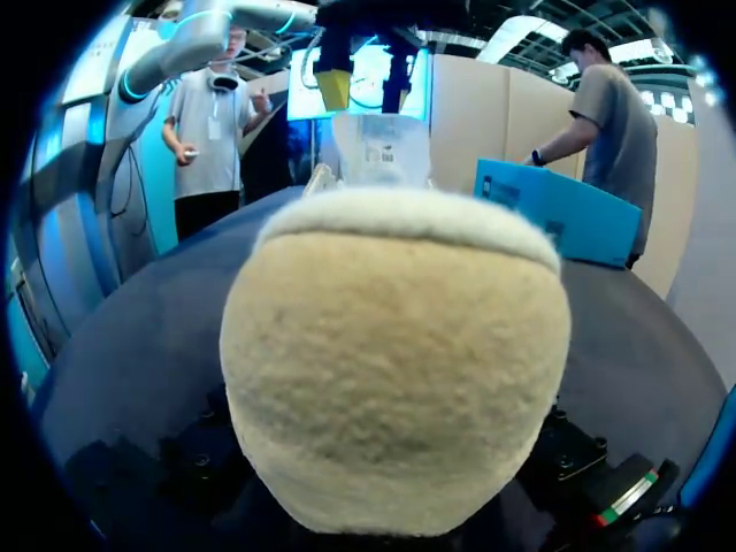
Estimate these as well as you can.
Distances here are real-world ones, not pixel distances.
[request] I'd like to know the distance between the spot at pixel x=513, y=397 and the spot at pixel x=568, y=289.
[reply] approx. 30.5 centimeters
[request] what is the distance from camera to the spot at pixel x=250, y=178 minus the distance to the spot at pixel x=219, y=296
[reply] approx. 135.0 centimeters
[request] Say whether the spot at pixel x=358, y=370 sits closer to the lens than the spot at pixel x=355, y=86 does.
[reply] yes
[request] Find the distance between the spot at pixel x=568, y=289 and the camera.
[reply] approx. 25.2 centimeters
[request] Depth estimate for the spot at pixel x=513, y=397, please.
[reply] approx. 3.8 centimeters
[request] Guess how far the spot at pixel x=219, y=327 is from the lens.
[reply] approx. 17.0 centimeters
